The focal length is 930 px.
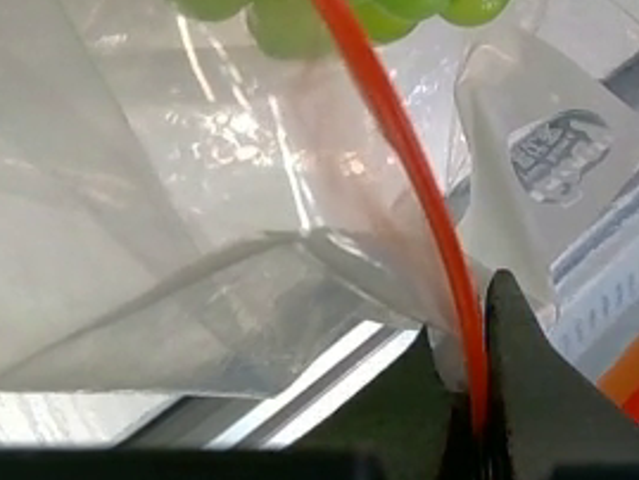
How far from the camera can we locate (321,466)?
3.7 centimetres

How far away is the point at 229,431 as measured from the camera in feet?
1.135

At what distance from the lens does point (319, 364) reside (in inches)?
14.14

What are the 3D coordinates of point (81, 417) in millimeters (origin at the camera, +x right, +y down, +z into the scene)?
(-71, 53, 301)

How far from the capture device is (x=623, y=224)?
1.519 ft

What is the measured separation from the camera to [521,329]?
116mm

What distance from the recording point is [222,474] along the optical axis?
0.035m

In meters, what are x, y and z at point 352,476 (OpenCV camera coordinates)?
(0.001, 0.010, 0.039)

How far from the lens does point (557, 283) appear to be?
446 mm

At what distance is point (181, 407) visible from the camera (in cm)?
33.1

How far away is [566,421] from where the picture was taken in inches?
3.39

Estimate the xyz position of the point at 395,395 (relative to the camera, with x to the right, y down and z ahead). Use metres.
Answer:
(0.008, 0.016, 0.097)
